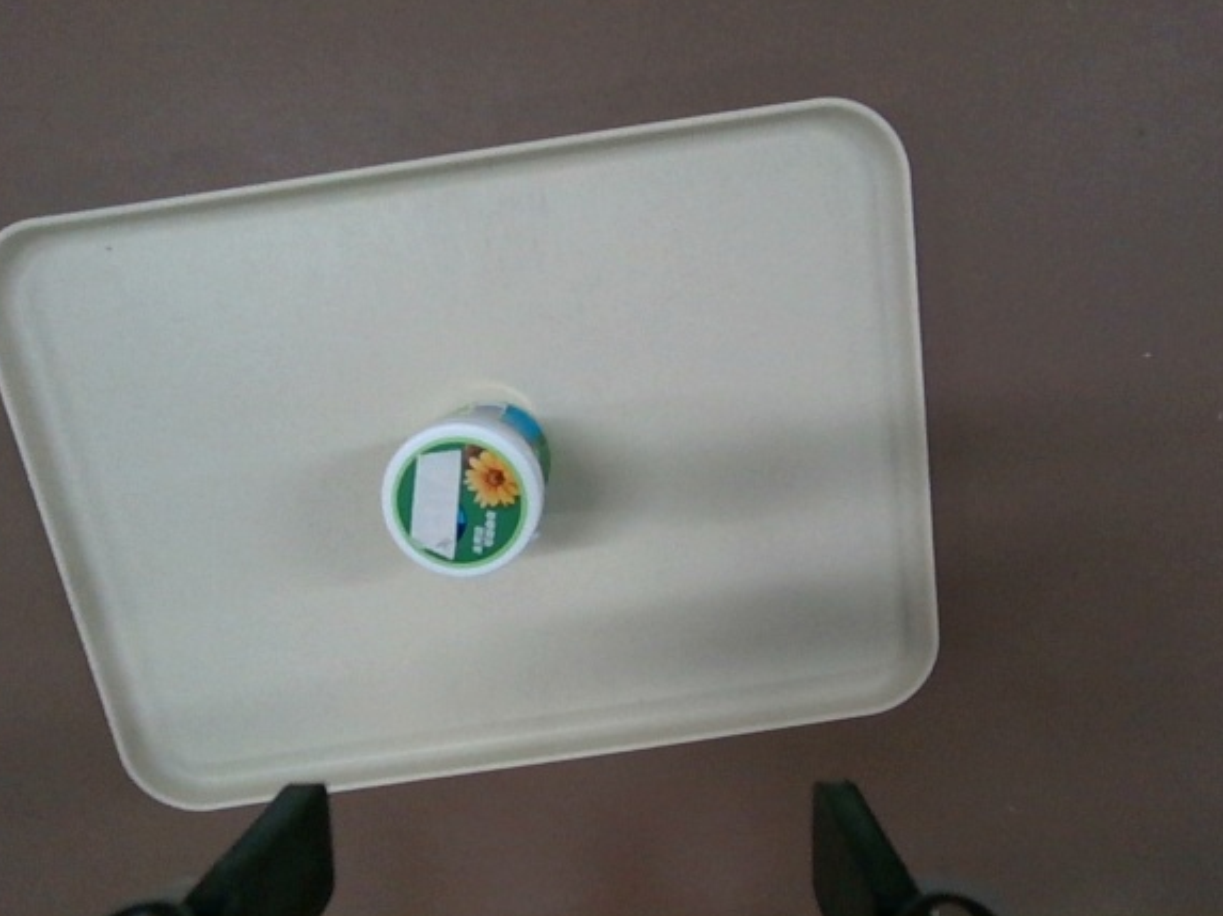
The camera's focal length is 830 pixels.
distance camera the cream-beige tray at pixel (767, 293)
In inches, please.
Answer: 14
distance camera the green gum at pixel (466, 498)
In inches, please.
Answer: 11
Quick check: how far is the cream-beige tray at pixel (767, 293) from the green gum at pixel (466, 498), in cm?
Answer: 16
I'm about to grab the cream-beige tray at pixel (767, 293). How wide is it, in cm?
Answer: 27
